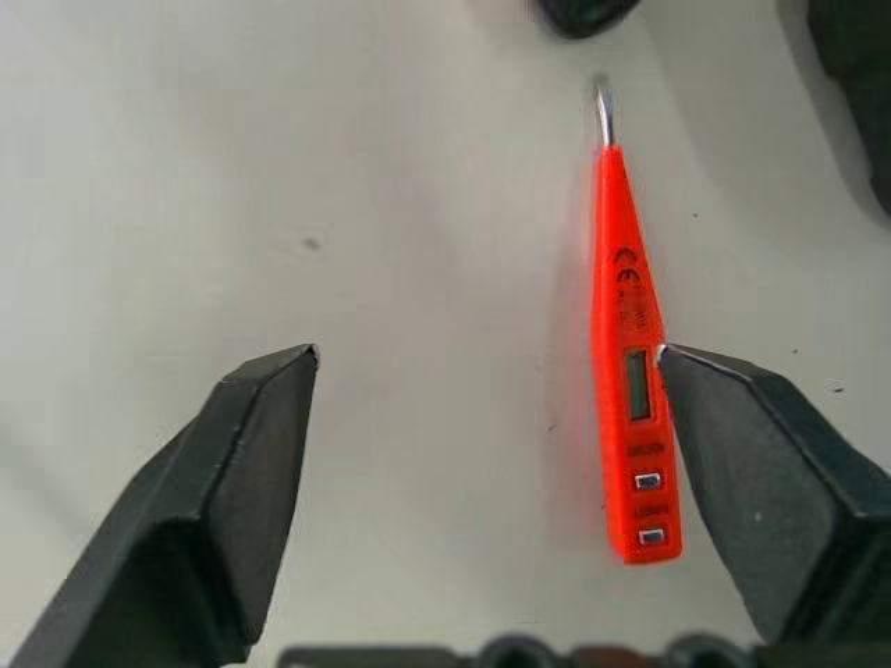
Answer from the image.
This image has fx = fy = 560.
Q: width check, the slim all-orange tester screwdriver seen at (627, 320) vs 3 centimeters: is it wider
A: No.
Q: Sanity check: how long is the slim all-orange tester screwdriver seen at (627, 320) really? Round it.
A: 11 centimeters.
